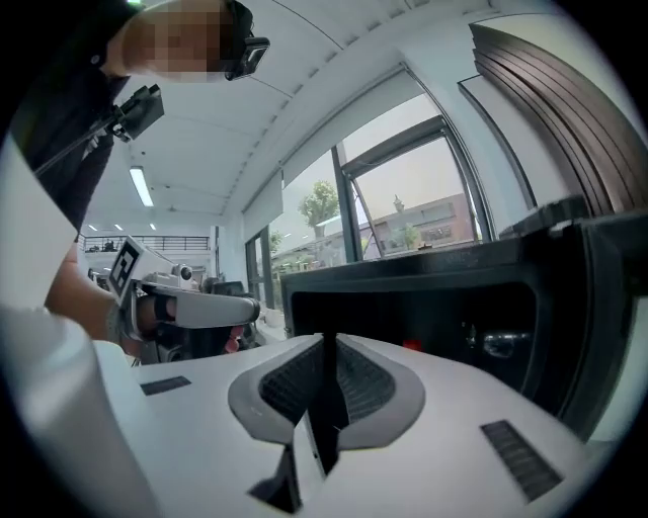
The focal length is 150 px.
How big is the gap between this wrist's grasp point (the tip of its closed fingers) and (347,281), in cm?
8.6

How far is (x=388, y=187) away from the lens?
41.41 inches

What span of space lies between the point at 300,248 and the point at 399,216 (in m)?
1.15

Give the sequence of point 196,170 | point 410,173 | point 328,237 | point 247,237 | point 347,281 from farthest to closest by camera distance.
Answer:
point 247,237
point 196,170
point 328,237
point 410,173
point 347,281

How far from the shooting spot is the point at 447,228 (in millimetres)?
814

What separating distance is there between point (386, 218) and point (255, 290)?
2586 mm

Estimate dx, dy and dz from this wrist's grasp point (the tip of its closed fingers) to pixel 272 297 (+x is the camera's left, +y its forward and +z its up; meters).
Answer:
(0.782, 2.099, -0.532)

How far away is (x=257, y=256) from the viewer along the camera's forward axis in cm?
267.2

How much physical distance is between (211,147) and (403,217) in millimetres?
2499

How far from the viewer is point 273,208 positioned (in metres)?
1.97

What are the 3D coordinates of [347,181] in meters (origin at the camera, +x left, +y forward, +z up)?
(-0.185, 1.167, 0.638)

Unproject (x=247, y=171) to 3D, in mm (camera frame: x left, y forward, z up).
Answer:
(1241, 2100, 1409)

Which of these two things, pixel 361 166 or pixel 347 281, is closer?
pixel 347 281

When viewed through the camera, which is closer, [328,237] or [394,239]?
[394,239]

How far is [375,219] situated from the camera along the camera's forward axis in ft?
3.81

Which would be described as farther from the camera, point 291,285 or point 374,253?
point 374,253

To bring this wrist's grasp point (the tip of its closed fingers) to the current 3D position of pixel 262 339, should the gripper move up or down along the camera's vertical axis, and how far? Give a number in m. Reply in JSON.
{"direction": "down", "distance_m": 1.051}

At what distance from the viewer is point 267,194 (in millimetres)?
2123

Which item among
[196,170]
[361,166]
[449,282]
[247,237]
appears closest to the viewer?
[449,282]

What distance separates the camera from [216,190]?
2.49 m

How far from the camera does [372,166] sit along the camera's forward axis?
3.510 ft

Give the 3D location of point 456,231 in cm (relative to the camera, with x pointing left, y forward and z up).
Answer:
(-81.5, 77.4, 17.6)

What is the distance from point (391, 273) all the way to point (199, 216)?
435.8 cm

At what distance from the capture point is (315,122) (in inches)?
50.33

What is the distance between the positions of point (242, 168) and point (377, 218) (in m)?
2.35

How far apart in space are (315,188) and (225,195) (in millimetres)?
2417

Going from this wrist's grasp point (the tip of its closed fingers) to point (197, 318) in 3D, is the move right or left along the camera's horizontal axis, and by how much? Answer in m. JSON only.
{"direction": "left", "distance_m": 0.108}
